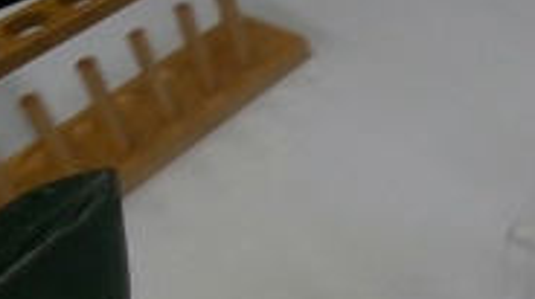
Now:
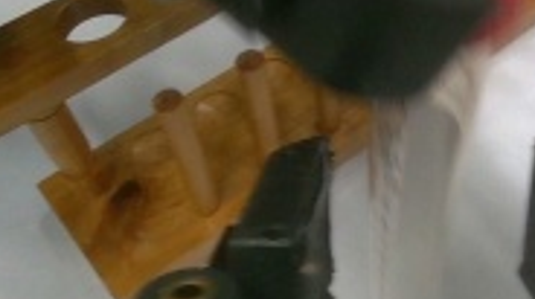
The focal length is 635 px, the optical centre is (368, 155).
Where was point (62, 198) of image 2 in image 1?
out of view
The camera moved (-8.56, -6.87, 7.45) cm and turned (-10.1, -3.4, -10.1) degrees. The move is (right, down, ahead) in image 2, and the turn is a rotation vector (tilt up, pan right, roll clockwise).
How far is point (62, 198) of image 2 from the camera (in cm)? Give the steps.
Match in image 1: out of view, so can't triangulate
Estimated depth ≈ 24.2 cm
